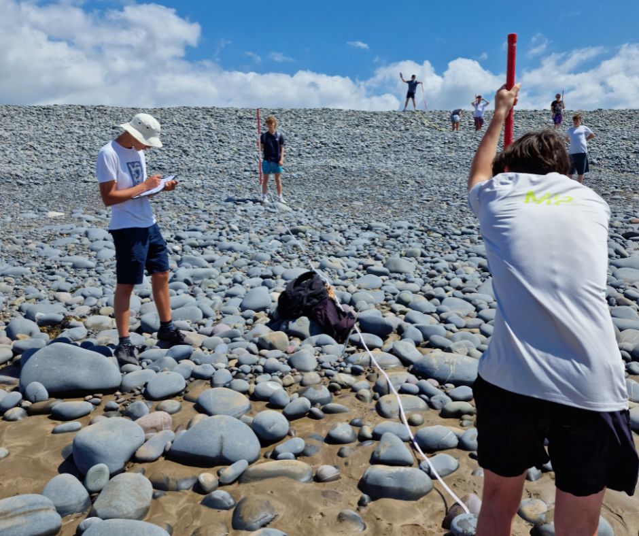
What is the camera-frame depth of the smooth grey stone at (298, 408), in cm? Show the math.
Edge pixels: (287, 418), (308, 399)
Real size across the line of sight ≈ 18.8 cm
Size in pixels = √((308 − 287)² + (418 − 399)²) = 28 px
Focal length ≈ 480 px
Depth = focal length × real size ÷ size in pixels = 480 × 18.8 ÷ 28 = 322.3 cm
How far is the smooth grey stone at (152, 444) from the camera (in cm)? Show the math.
Edge pixels: (138, 461), (172, 431)
Real size across the line of sight ≈ 26.2 cm
Size in pixels = √((172 − 138)² + (461 − 431)²) = 45 px
Depth = focal length × real size ÷ size in pixels = 480 × 26.2 ÷ 45 = 279.5 cm
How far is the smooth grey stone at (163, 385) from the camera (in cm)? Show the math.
Edge pixels: (145, 394), (184, 379)
Real size across the line of sight ≈ 29.9 cm
Size in pixels = √((184 − 145)² + (394 − 379)²) = 42 px
Depth = focal length × real size ÷ size in pixels = 480 × 29.9 ÷ 42 = 341.7 cm
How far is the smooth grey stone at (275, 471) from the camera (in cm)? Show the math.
Edge pixels: (240, 476), (313, 476)
Real size across the line of sight ≈ 38.8 cm
Size in pixels = 313 − 240 = 73 px
Depth = focal length × real size ÷ size in pixels = 480 × 38.8 ÷ 73 = 255.1 cm
